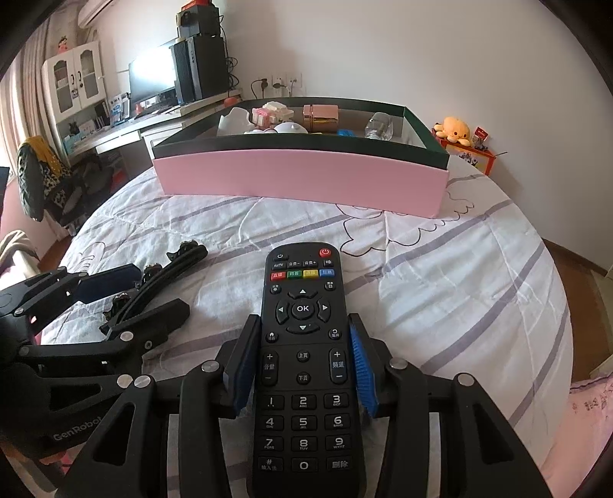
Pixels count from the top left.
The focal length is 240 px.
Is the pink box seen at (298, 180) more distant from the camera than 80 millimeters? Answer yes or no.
yes
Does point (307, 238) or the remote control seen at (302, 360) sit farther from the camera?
point (307, 238)
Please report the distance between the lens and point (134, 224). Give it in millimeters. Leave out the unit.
187
